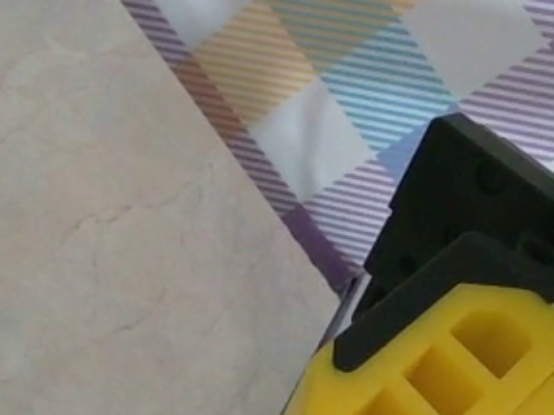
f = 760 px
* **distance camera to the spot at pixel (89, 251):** 17.9 in
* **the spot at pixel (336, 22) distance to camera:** 26.1 in
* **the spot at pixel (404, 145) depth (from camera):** 26.9 in
